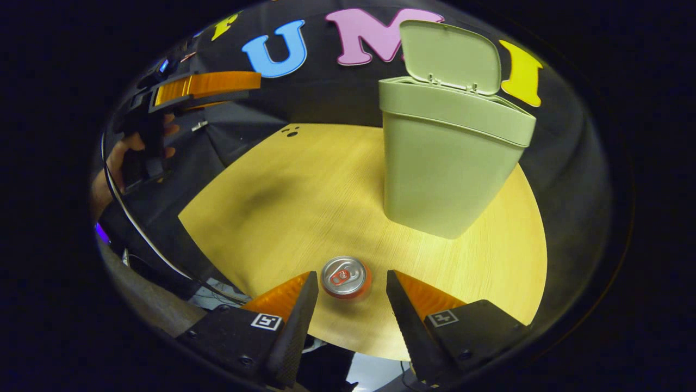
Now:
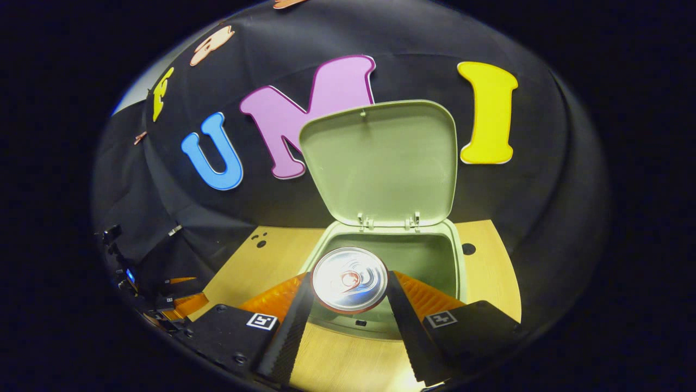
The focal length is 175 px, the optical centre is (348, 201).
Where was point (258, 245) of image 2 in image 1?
[288, 135]
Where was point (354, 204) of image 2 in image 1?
[427, 67]
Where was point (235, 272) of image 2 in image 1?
[258, 158]
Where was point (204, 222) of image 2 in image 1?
[233, 119]
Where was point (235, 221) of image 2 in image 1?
[267, 117]
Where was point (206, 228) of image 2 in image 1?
[234, 125]
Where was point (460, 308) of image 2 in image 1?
on the gripper
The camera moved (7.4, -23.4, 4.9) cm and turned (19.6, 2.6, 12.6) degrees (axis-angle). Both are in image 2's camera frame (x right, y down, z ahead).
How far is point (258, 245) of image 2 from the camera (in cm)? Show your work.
In image 1: (288, 135)
Lens distortion: too large to triangulate
Estimated depth ≈ 71.3 cm
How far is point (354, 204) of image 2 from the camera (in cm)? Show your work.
In image 1: (427, 67)
Lens distortion: too large to triangulate
Estimated depth ≈ 25.8 cm
